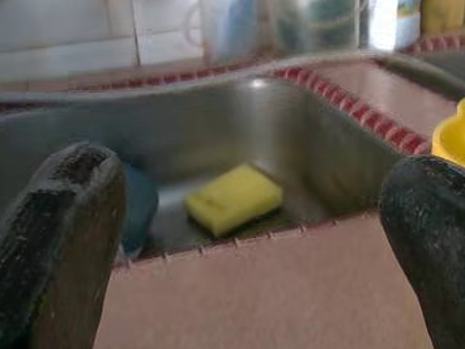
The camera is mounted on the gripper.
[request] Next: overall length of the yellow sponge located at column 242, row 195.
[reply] About 9.5 cm.
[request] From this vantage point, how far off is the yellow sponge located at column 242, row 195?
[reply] Roughly 58.1 cm from the viewpoint.
